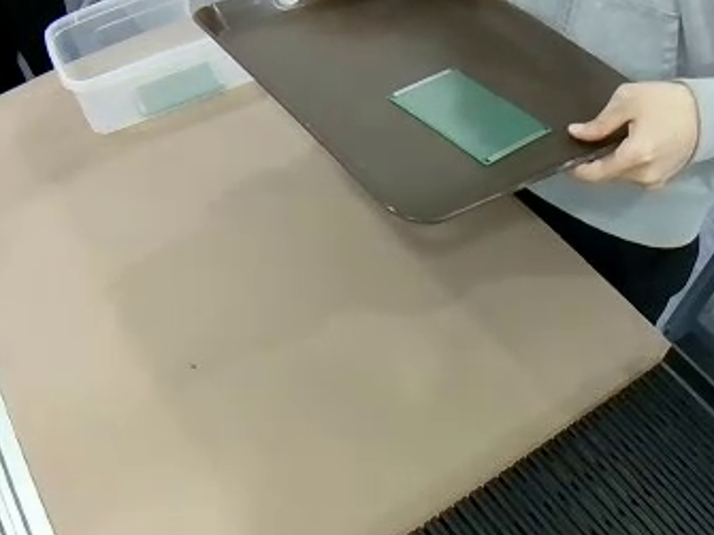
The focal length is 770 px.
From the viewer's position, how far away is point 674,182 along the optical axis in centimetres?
75.9

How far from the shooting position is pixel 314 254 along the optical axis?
81.9 cm

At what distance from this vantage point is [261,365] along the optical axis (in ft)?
2.39

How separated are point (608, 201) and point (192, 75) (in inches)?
21.24

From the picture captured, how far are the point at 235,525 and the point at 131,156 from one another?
51.6 centimetres

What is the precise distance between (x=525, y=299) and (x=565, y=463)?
0.651 feet

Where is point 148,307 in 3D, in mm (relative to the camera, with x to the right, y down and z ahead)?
(-219, 39, 781)

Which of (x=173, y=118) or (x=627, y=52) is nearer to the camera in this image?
(x=627, y=52)

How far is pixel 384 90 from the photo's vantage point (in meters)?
0.68

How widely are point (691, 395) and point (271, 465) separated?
39.2cm

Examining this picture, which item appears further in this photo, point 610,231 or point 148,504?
point 610,231

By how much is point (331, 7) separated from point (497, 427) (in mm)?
472

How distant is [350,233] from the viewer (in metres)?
0.84

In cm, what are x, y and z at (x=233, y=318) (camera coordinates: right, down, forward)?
(-12.5, 5.0, 76.6)

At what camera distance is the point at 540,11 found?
30.71 inches

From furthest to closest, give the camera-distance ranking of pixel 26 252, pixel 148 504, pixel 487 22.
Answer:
1. pixel 26 252
2. pixel 487 22
3. pixel 148 504

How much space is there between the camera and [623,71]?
71.4 cm

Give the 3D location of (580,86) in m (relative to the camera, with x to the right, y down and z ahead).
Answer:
(0.203, -0.171, 0.676)

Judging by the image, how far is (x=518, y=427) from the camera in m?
0.67

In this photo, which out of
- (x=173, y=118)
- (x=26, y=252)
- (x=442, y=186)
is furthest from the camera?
(x=173, y=118)

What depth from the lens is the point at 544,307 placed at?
758 millimetres

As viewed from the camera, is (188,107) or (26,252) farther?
(188,107)

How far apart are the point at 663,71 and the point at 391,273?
1.137 ft
